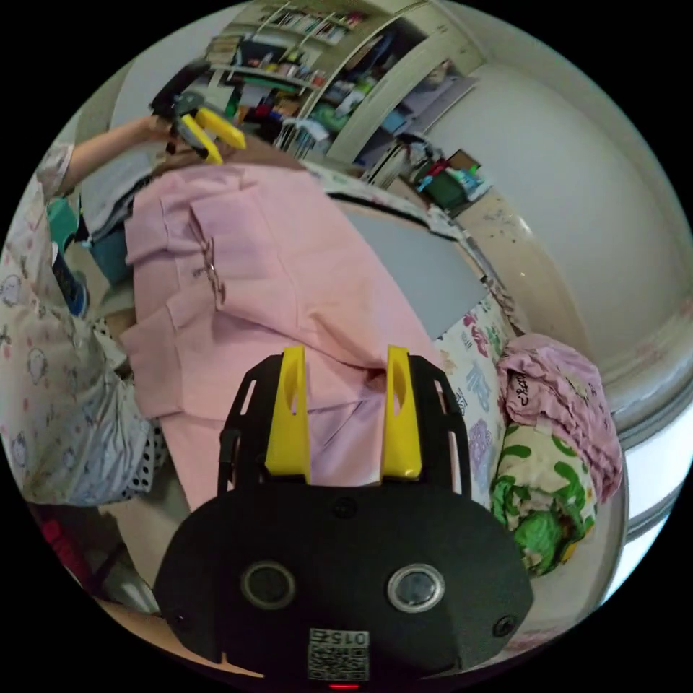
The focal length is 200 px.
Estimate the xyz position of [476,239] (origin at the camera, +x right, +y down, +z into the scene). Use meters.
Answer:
(1.454, -1.241, 1.759)

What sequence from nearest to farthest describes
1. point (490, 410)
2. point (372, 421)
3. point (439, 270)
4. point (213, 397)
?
point (213, 397) < point (372, 421) < point (490, 410) < point (439, 270)

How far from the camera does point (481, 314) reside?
86.8 cm

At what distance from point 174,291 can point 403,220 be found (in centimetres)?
97.0

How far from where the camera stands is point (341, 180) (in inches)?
28.94

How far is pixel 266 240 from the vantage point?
0.30m

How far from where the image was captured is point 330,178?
2.209 ft

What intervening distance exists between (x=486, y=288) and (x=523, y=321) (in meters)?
0.48

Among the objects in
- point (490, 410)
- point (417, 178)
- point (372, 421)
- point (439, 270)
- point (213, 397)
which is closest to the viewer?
point (213, 397)

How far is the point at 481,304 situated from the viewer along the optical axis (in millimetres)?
959

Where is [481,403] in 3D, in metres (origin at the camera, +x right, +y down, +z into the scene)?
(0.416, 0.150, 0.525)

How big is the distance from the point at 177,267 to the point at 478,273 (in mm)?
1782

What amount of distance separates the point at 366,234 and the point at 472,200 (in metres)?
2.21

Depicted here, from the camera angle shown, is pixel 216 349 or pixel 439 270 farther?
pixel 439 270

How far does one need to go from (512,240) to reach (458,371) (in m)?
2.15

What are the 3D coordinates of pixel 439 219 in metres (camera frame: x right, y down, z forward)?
(0.846, -1.162, 1.451)

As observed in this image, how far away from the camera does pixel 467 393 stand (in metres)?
0.49

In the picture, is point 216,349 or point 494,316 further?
point 494,316

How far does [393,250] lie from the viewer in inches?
22.99

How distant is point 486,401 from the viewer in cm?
54.9

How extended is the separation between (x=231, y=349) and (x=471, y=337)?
0.74m

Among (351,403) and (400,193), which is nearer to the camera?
(351,403)

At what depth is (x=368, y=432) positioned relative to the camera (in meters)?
0.28
